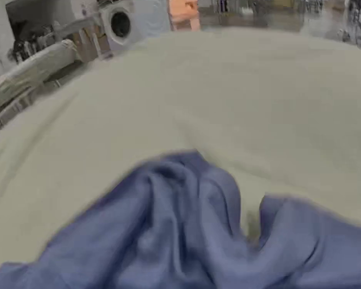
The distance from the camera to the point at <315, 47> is 483 mm.
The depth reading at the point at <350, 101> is 255 mm.
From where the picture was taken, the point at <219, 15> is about 4674 mm away.
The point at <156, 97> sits 325 mm from the camera.
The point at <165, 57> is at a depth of 483 mm.
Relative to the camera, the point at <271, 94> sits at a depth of 277 mm.
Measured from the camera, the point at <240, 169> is 188 mm away.
